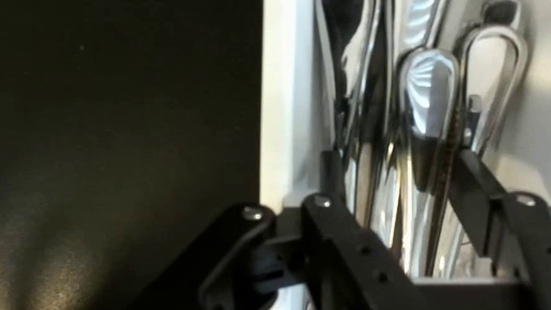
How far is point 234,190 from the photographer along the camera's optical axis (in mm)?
199

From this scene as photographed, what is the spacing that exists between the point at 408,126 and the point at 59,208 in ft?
0.505

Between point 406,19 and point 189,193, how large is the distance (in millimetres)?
114

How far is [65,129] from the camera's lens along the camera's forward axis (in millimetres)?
199

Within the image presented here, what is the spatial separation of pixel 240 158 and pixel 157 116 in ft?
0.124

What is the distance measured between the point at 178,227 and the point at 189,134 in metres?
0.043

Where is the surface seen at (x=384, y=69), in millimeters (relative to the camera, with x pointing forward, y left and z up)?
(153, -37, 29)

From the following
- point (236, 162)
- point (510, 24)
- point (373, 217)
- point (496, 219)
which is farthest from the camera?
point (236, 162)

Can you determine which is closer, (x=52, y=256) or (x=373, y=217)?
(x=373, y=217)

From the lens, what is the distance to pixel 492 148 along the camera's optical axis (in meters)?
0.163

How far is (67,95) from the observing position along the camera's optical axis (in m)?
0.194

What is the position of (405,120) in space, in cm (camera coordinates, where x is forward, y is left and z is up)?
(15.5, -4.5, 1.2)

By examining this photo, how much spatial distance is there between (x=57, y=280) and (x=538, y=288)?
20.8 cm

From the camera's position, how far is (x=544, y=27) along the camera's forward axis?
0.144 metres

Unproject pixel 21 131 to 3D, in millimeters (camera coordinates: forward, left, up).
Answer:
(202, 105, 10)

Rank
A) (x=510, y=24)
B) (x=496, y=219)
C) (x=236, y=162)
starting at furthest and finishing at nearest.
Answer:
1. (x=236, y=162)
2. (x=510, y=24)
3. (x=496, y=219)

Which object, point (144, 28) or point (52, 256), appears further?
point (52, 256)

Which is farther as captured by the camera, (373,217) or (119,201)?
(119,201)

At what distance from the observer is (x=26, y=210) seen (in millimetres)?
214

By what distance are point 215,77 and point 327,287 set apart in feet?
0.351

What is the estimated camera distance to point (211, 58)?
0.182 metres

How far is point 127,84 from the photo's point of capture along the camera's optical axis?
0.622 feet

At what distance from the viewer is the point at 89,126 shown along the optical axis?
197mm
